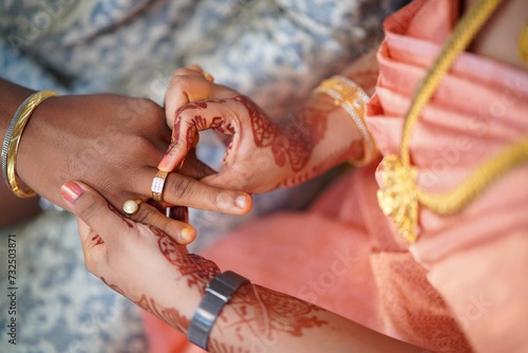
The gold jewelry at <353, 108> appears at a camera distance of 59.7 cm.
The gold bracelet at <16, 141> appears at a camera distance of 54.6 cm.
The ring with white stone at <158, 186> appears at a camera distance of 51.4 cm.
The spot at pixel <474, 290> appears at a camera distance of 42.1 cm.
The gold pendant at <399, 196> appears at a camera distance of 45.9 cm.
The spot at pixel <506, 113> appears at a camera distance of 40.3 cm.
